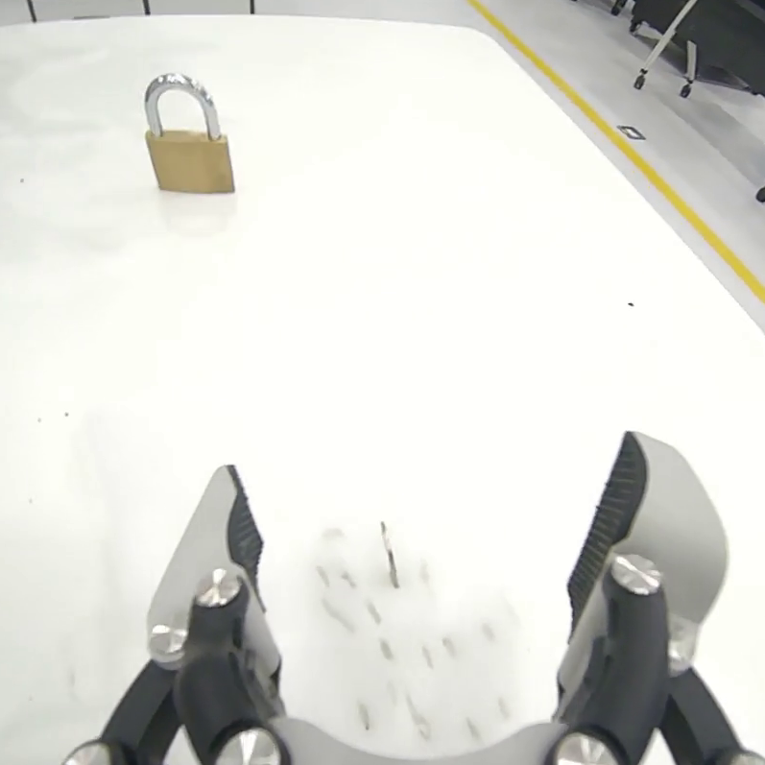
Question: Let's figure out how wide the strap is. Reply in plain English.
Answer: No strap in view, so I can't say.

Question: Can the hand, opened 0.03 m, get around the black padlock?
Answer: The camera can't see the black padlock from here.

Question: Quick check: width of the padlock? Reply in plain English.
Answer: Around 0.044 m across.

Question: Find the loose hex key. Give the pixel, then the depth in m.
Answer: I can't spot any loose hex key.

